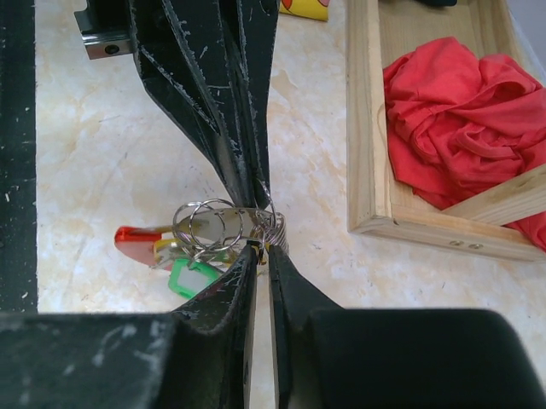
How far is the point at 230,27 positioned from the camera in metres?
0.113

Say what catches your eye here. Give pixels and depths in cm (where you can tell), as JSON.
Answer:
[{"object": "green tag", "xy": [191, 278], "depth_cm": 16.8}, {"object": "thin metal keyring", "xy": [278, 227]}, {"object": "red tag", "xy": [136, 242], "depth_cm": 15.6}, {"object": "yellow-tagged key", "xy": [258, 247]}, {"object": "crumpled red cloth", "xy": [465, 120], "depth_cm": 33.8}]

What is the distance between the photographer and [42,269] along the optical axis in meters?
0.250

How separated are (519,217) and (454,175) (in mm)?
67

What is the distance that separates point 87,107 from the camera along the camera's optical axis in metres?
0.306

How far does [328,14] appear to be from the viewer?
1.467 feet

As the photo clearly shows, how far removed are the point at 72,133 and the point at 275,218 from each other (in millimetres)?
239

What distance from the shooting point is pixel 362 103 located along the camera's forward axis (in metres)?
0.357

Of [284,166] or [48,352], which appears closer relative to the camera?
[48,352]

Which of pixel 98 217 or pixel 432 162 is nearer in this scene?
pixel 98 217

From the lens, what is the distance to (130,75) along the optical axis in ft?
1.084

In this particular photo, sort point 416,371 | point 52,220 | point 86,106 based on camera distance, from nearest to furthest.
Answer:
point 416,371, point 52,220, point 86,106

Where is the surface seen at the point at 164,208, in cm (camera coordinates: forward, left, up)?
(29.2, 9.5, -0.1)

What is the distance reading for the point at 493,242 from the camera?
32.3cm

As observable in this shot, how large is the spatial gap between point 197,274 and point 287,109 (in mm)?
253

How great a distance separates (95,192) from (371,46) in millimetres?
319

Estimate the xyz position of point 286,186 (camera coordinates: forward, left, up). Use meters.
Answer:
(0.334, -0.013, 0.021)

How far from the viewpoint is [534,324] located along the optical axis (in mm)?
358
